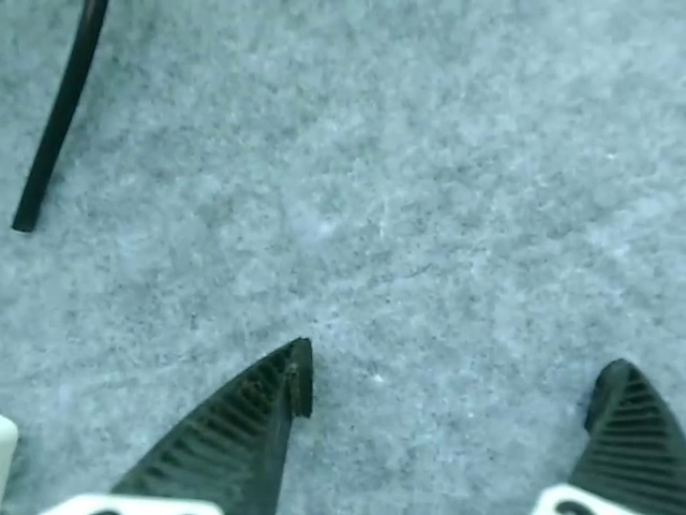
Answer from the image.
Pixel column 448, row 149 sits 11.9 cm from the camera.
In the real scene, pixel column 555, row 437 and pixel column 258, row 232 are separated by 8.8 cm, point to point.
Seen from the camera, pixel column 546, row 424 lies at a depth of 11.4 cm.
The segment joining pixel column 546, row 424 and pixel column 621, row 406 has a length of 2.5 cm.
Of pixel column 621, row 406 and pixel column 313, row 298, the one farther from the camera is pixel column 313, row 298.
